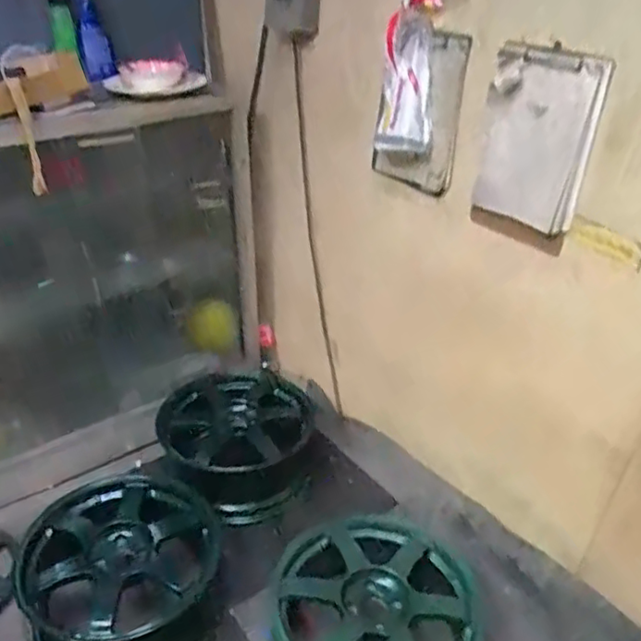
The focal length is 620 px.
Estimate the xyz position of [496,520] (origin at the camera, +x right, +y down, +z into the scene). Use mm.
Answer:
(484, 552, 1674)

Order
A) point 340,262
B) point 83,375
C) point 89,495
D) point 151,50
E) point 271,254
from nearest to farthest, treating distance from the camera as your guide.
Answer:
point 89,495 → point 83,375 → point 340,262 → point 271,254 → point 151,50

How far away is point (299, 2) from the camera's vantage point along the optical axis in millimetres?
1745

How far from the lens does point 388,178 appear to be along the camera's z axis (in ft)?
5.419

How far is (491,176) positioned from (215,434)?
1.122 m

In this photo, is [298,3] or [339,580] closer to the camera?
[339,580]

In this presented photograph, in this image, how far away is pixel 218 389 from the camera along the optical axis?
2.045 meters

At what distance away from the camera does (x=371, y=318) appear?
78.40 inches

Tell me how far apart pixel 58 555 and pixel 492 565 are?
1.164 meters

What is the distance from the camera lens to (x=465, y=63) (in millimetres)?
1406

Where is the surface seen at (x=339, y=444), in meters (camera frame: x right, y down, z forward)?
(0.063, 0.407, 1.984)

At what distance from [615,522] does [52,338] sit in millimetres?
1521

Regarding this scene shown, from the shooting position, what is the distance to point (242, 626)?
1.445m

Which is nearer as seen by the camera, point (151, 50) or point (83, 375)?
point (83, 375)

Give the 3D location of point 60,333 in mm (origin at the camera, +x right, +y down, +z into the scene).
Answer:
(-750, 40, 1751)

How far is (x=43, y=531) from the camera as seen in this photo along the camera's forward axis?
154.5 cm

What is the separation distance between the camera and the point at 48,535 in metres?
1.533

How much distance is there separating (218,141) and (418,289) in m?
0.744

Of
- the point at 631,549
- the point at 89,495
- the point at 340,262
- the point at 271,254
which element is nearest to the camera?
the point at 631,549

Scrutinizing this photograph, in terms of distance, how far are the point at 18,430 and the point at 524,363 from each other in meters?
1.445

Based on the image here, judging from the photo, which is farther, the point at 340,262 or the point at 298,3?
the point at 340,262

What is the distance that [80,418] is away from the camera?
1883 millimetres

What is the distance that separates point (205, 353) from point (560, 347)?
1281 mm
